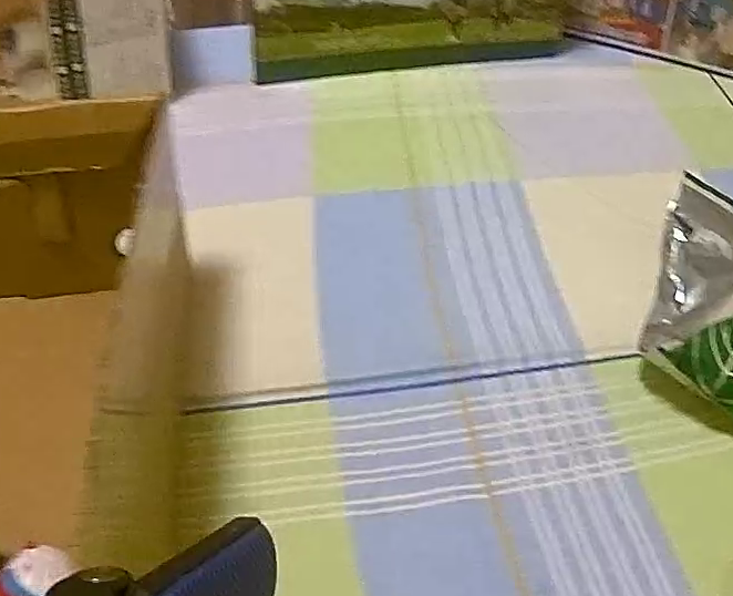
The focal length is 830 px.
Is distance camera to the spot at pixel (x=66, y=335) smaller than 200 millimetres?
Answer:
No
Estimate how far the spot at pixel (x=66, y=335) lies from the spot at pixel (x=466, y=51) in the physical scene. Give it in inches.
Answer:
The straight-line distance between the spot at pixel (x=466, y=51) and the spot at pixel (x=66, y=335) is 16.7 inches.
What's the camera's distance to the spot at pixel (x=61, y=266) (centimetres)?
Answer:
The camera sees the spot at pixel (x=61, y=266) at a depth of 47.8 centimetres.
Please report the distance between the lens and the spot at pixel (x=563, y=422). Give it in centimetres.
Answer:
The spot at pixel (x=563, y=422) has a depth from the camera of 42.2 centimetres.
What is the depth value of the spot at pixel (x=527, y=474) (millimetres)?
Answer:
The distance between the lens and the spot at pixel (x=527, y=474) is 398 millimetres.
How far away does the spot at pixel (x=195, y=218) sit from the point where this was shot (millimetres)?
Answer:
Looking through the camera, the spot at pixel (x=195, y=218) is about 551 millimetres away.
